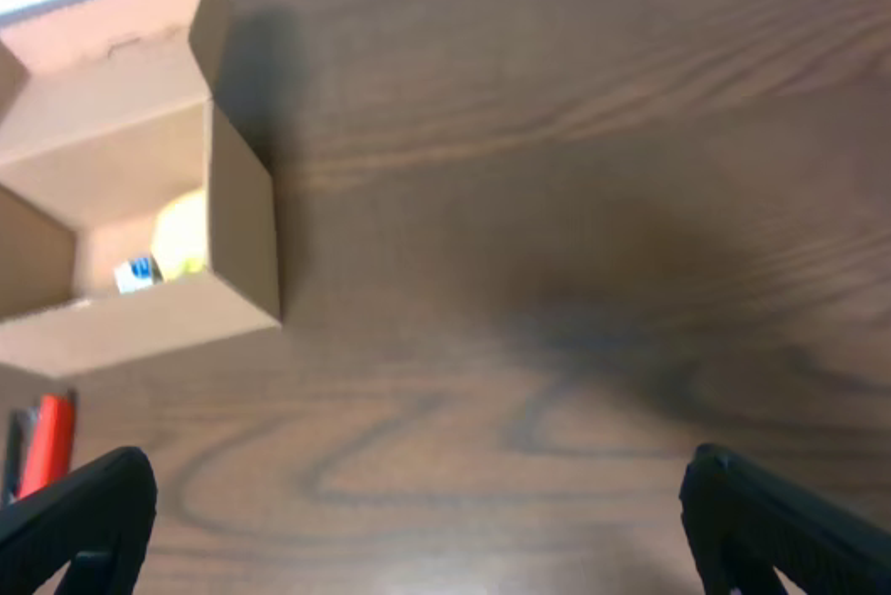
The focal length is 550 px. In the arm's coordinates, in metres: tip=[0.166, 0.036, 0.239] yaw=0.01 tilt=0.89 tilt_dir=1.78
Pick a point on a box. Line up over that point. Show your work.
Box: at (83, 122)
Where the gripper would land: (513, 529)
Offset right in the image ≈ -0.282 m
Offset up in the image ≈ 0.265 m
Image right, in the arm's axes = (cos(yaw), sin(yaw)) = (cos(0.01), sin(0.01)) = (1.000, 0.010)
Image up, in the arm's axes = (-sin(yaw), cos(yaw)) = (-0.010, 1.000)
Move = offset right * image right + offset up * image up = -0.282 * (1.000, 0.010) + 0.265 * (-0.010, 1.000) = (-0.285, 0.262) m
New position = tip + move = (0.166, 0.036) + (-0.285, 0.262) = (-0.119, 0.298) m
Distance to move = sqrt((-0.285)^2 + 0.262^2) = 0.387 m
Lined up before moving (within 0.02 m)? 0.387 >= 0.02, so no
